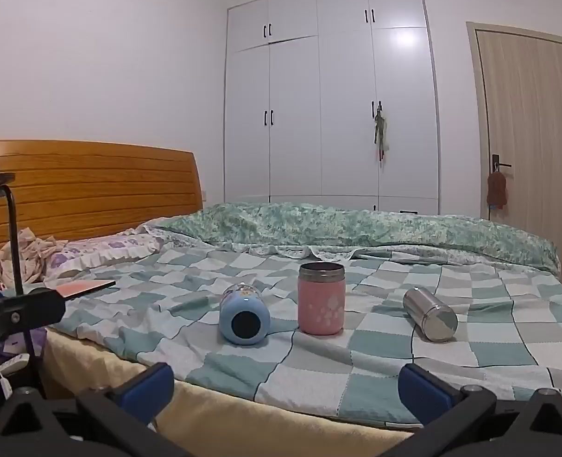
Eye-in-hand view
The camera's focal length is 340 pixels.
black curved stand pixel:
[15, 246]
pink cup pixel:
[322, 298]
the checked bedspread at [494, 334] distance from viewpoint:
0.48m
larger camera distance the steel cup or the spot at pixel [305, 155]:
the spot at pixel [305, 155]
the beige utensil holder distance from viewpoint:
beige utensil holder not found
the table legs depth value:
not in this picture
